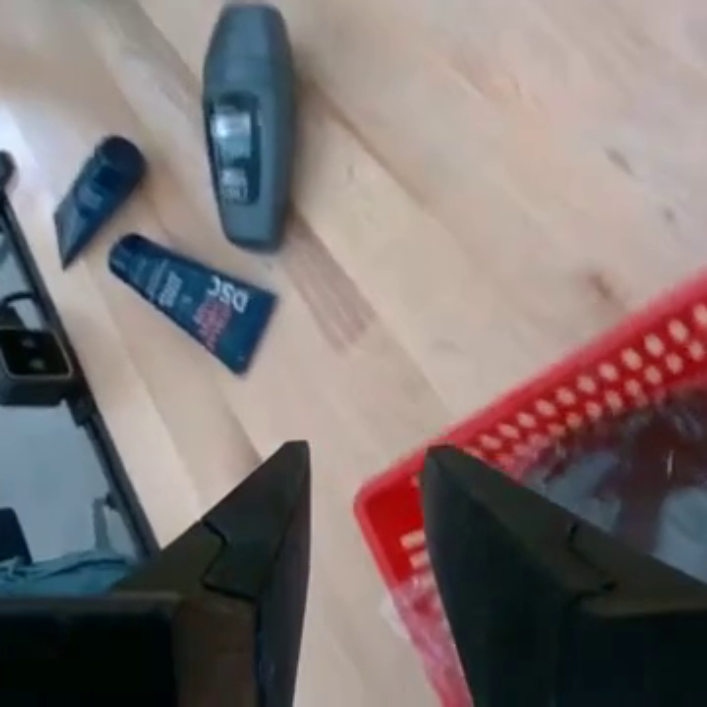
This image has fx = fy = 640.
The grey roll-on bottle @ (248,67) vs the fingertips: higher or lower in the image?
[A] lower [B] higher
[B] higher
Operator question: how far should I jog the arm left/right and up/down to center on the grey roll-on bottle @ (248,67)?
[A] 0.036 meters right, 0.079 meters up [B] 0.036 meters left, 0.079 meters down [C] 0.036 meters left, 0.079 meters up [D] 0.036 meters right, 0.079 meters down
[C] 0.036 meters left, 0.079 meters up
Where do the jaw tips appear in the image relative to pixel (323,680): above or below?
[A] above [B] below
[A] above
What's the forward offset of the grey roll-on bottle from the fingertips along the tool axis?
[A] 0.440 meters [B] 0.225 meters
[B] 0.225 meters
